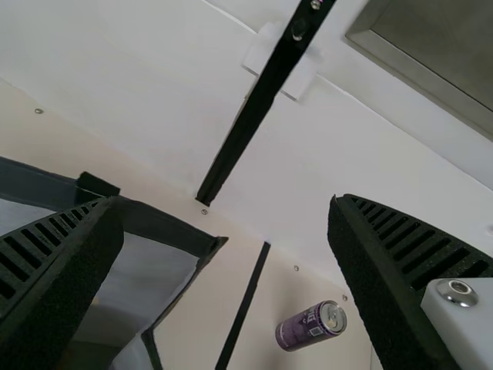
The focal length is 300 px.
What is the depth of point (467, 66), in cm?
49.1
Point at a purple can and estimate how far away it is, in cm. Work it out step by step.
Position in the image: (320, 323)
Edge pixels: (305, 310), (316, 342)
Span in the image = sqrt((316 - 305)**2 + (342 - 310)**2) = 34 px
Actual span ~ 5.6 cm
Depth = focal length * actual span / span in the image = 300 * 5.6 / 34 = 49.4 cm
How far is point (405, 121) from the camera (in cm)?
56.8
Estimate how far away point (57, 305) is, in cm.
7.2
